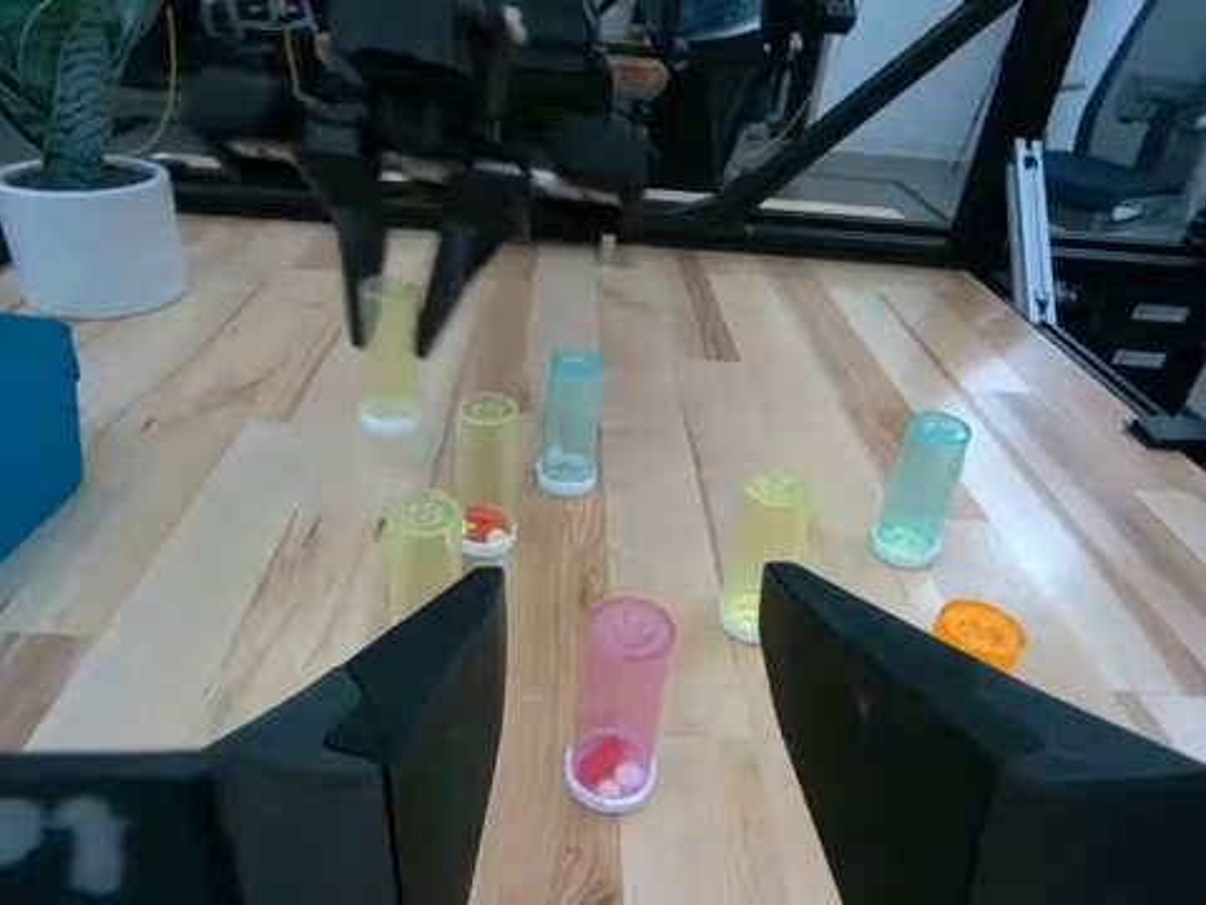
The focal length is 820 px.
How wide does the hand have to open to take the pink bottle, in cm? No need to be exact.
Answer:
Looks like 2 centimeters.
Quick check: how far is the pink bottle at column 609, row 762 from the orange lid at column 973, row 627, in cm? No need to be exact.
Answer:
11 centimeters or so.
